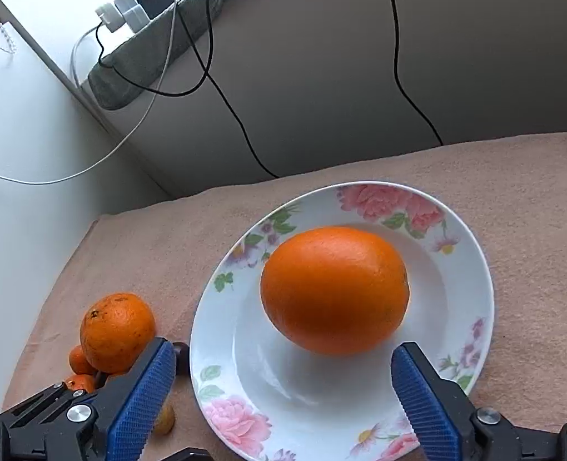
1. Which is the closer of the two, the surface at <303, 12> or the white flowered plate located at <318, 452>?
the white flowered plate located at <318, 452>
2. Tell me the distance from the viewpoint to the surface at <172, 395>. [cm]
roughly 22.7 cm
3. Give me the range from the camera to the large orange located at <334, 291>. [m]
roughly 0.146 m
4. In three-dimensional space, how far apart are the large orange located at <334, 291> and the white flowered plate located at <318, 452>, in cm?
roughly 7.7 cm
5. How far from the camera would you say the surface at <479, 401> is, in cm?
roughly 13.2 cm
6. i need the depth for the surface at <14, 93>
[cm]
roughly 39.2 cm
